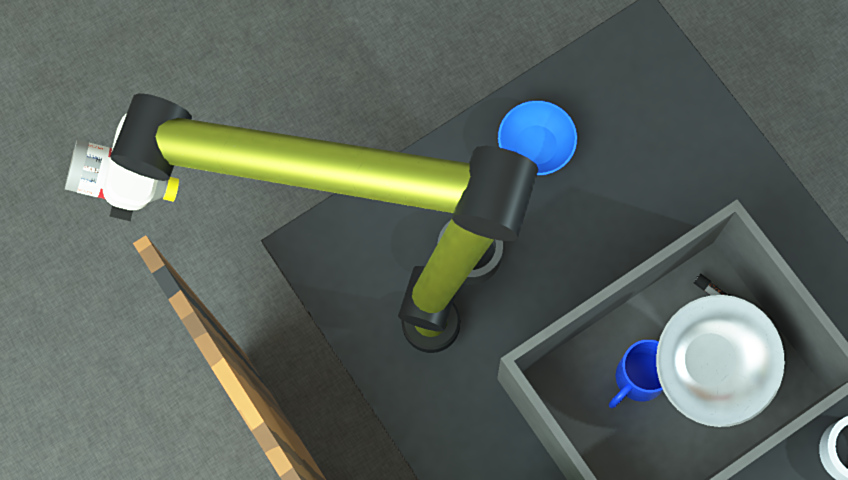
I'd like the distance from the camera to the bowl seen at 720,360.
1.91 meters.
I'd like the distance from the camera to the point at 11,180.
2.75 meters.
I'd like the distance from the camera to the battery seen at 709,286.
2.00 meters.
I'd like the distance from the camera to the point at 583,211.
2.06 meters.
